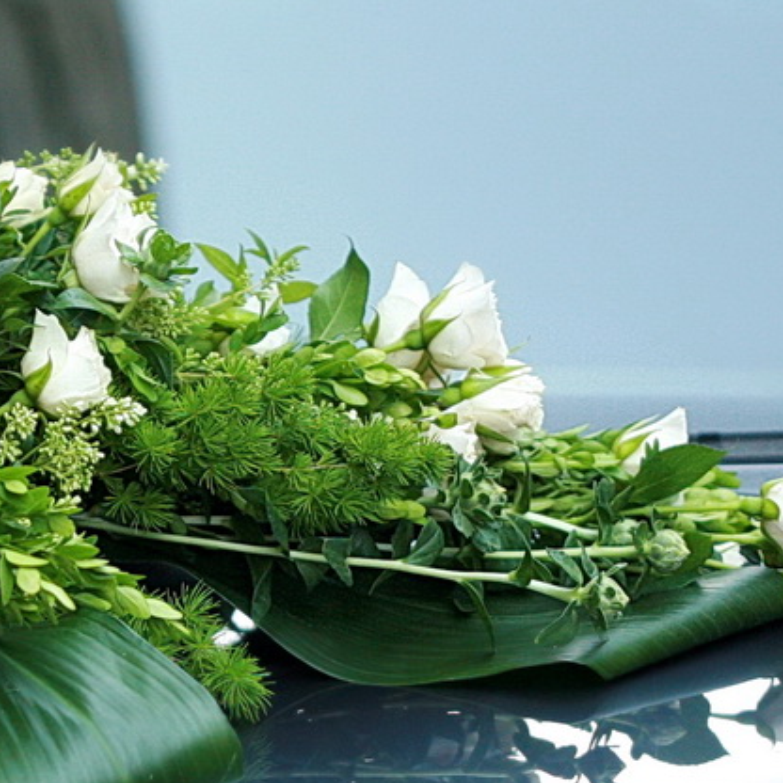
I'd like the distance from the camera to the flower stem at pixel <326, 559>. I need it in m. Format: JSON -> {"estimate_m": 1.47}
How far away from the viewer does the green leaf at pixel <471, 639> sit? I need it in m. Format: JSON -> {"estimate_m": 1.48}
